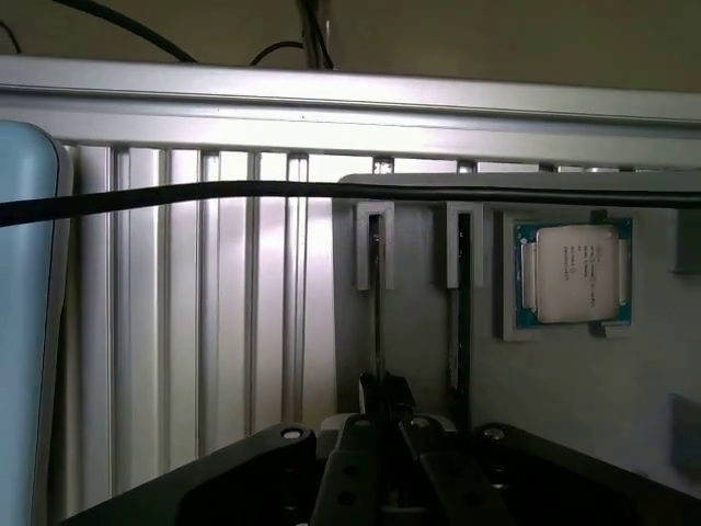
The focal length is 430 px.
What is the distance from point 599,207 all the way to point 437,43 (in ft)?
3.336

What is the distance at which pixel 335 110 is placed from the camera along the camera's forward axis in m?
0.198

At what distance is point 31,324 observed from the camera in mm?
158

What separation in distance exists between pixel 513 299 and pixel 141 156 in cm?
17.7

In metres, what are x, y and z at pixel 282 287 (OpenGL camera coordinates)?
(-0.031, -0.009, -0.201)

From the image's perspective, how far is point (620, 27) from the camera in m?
1.078

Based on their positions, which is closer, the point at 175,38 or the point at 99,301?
the point at 99,301

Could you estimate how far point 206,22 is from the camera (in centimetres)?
102.0

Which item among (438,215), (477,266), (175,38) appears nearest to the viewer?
(477,266)

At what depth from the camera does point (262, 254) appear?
20.0 cm

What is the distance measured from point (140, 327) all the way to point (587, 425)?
0.702 feet

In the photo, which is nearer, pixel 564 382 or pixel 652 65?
pixel 564 382

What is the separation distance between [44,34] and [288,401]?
3.974ft

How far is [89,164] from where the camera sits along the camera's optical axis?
192mm

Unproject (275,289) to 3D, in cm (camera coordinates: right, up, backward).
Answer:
(-3.5, -1.0, -20.1)

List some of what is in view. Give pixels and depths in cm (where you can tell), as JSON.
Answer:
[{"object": "ram", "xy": [377, 308], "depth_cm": 18.2}, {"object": "square silver processor chip", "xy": [576, 272], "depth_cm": 18.3}, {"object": "grey fixture", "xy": [569, 393], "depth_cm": 20.0}, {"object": "black cable", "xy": [219, 195]}]

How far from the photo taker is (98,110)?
19.3cm

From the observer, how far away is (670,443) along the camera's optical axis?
0.671ft
